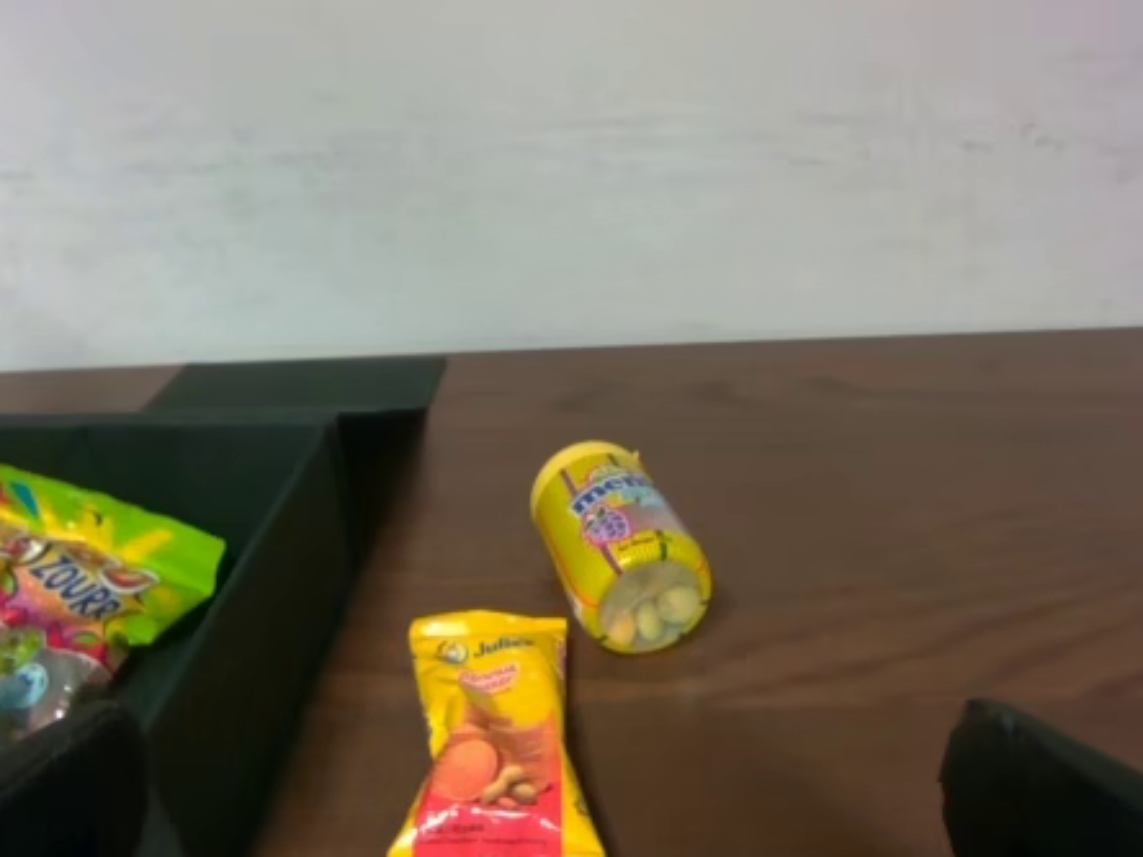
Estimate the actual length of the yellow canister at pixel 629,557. Estimated 95 mm.
